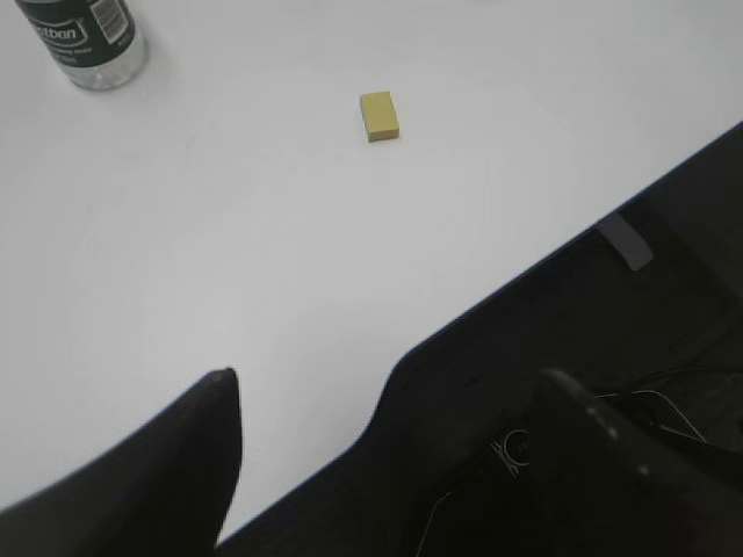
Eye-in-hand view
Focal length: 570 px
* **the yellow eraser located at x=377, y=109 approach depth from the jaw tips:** 11.4 inches.
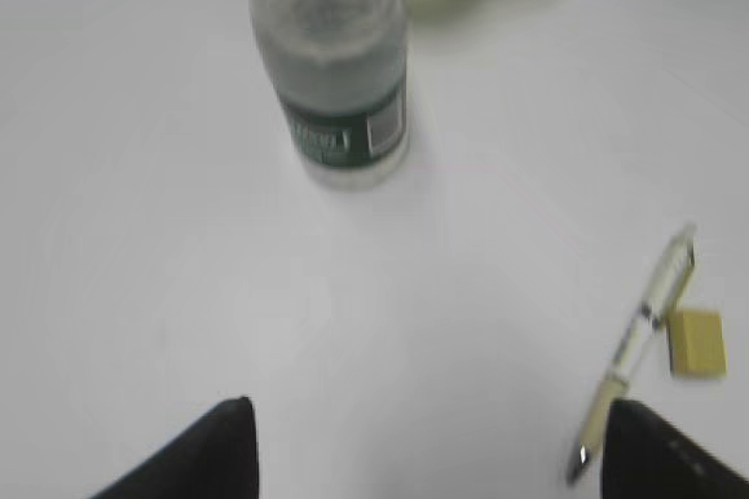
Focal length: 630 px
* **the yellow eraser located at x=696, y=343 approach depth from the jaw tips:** 6.4 inches.
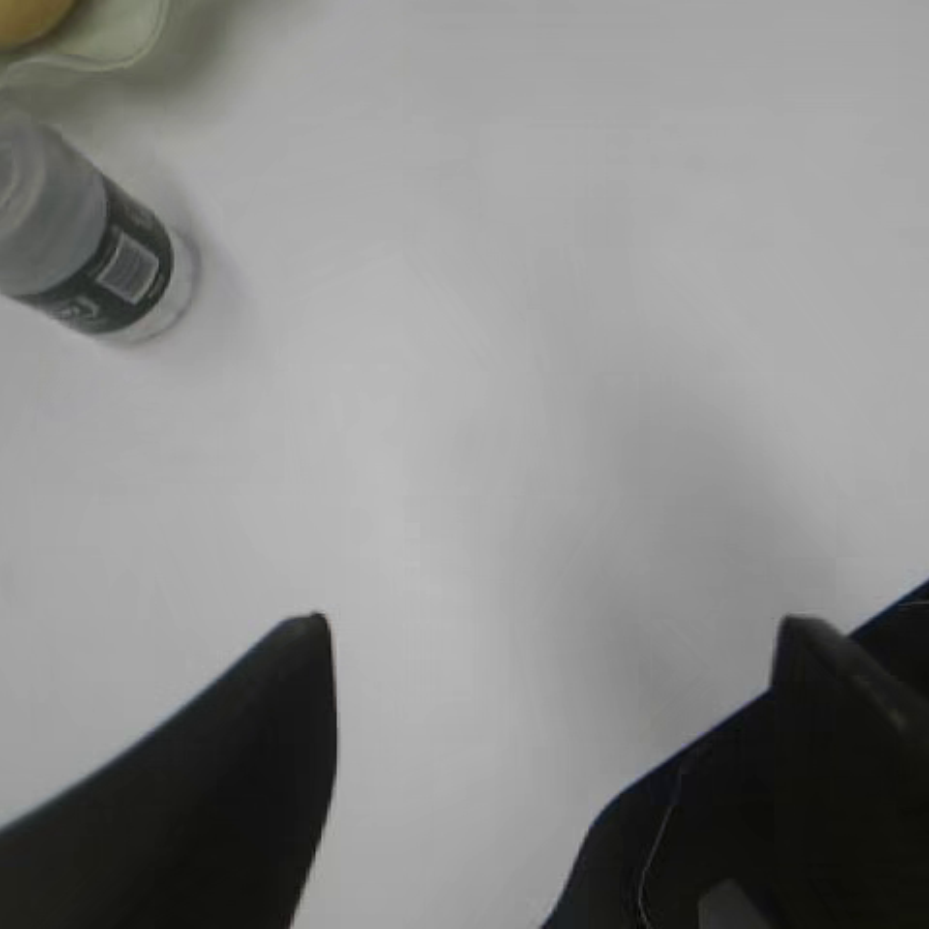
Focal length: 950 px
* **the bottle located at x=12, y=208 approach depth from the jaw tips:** 8.3 inches.
